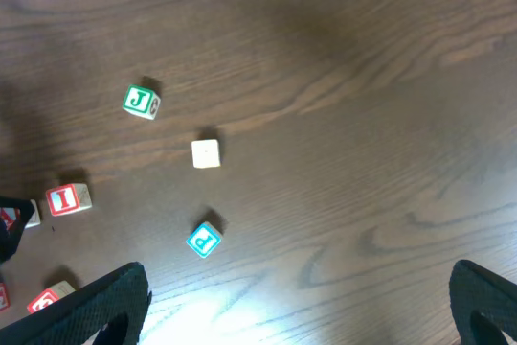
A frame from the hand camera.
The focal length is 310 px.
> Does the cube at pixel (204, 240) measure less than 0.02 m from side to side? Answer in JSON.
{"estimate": false}
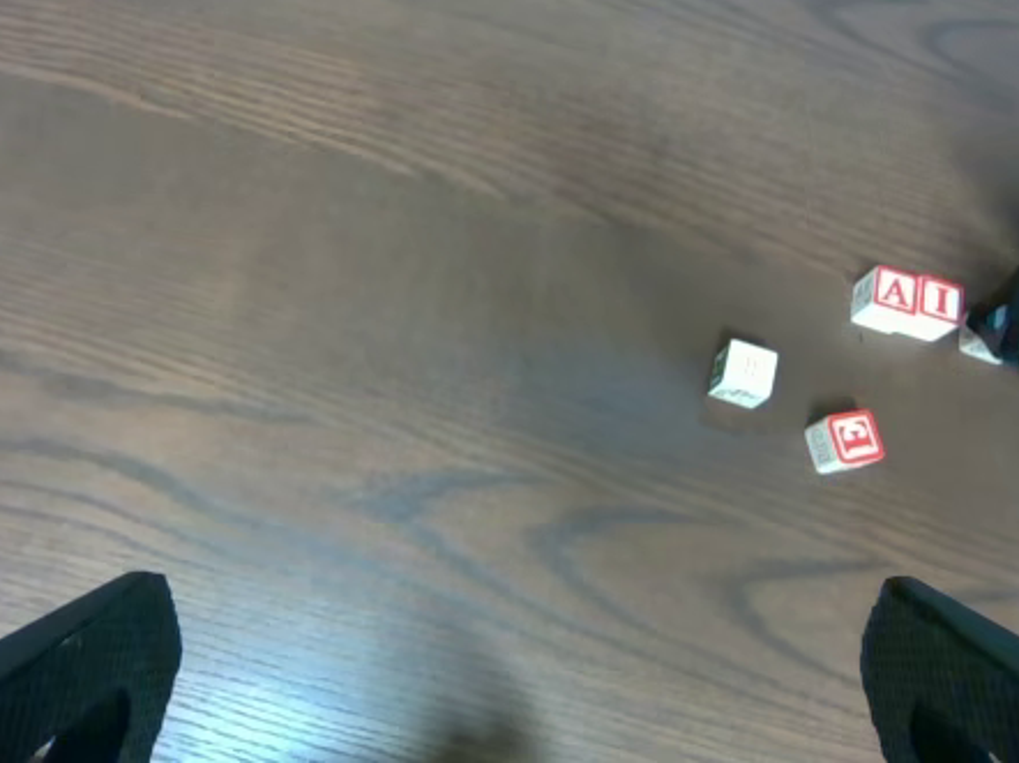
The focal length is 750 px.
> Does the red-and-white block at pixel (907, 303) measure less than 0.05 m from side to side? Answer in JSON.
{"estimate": true}
